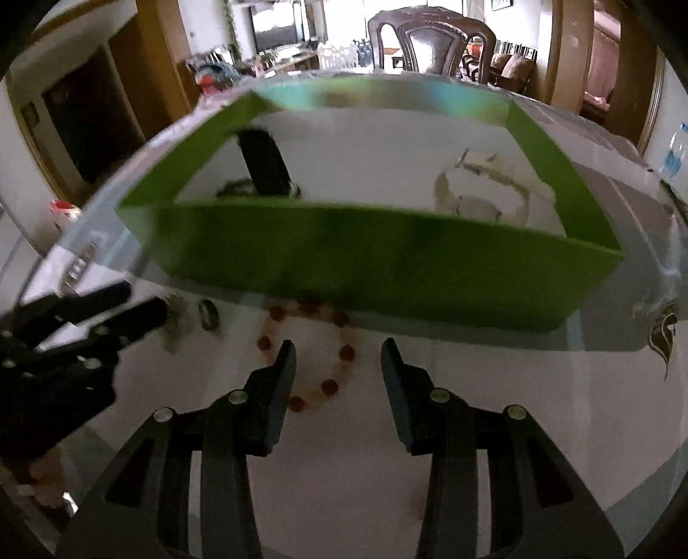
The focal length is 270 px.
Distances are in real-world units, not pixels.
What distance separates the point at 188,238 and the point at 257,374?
0.082 metres

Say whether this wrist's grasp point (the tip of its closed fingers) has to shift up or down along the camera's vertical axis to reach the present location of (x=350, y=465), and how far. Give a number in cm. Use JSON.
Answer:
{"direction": "down", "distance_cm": 4.8}

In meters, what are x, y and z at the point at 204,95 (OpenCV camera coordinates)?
(-1.482, -2.007, 2.075)

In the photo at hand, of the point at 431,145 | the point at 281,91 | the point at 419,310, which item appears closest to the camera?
the point at 419,310

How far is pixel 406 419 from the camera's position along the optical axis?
0.233 ft

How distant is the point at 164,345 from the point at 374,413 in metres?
0.136

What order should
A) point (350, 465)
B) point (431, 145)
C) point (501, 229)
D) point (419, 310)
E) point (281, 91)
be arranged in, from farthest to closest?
point (281, 91) > point (431, 145) > point (419, 310) > point (350, 465) > point (501, 229)

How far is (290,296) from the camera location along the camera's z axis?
0.151 m

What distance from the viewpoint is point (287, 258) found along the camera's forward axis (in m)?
0.117

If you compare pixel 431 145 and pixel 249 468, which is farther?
pixel 431 145

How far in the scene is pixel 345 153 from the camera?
0.219 metres

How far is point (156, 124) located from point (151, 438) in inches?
158.16

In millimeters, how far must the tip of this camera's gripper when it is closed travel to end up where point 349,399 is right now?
24

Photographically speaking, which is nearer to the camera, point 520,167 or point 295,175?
point 520,167

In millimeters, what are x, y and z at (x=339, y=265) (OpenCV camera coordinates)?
(0, -6, 113)

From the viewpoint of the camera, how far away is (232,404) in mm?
71

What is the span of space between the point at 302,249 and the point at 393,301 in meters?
0.052

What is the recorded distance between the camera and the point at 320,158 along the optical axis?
0.223 m

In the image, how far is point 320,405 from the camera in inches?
4.63

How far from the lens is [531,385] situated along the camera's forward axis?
10.7 centimetres

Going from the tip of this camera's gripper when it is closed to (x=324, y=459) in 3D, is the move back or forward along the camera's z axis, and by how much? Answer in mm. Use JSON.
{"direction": "back", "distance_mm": 27}

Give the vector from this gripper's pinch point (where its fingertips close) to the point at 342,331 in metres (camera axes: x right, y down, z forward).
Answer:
(0.000, -0.009, 0.010)

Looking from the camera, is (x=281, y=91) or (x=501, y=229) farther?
(x=281, y=91)

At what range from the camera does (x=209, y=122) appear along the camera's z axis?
18.1cm

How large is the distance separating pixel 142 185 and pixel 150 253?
0.158 feet

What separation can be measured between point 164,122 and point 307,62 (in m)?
2.475

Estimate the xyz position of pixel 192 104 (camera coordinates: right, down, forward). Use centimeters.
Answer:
(-170.1, -201.8, 219.4)
